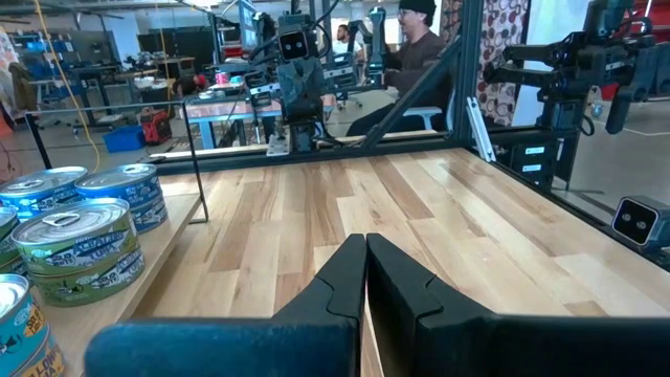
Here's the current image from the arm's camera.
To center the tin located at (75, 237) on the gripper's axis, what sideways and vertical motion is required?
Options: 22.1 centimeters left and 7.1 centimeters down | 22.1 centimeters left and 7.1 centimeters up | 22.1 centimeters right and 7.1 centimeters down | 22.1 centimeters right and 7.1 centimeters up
22.1 centimeters left and 7.1 centimeters down
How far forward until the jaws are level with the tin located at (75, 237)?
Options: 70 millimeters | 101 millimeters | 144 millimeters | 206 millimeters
144 millimeters
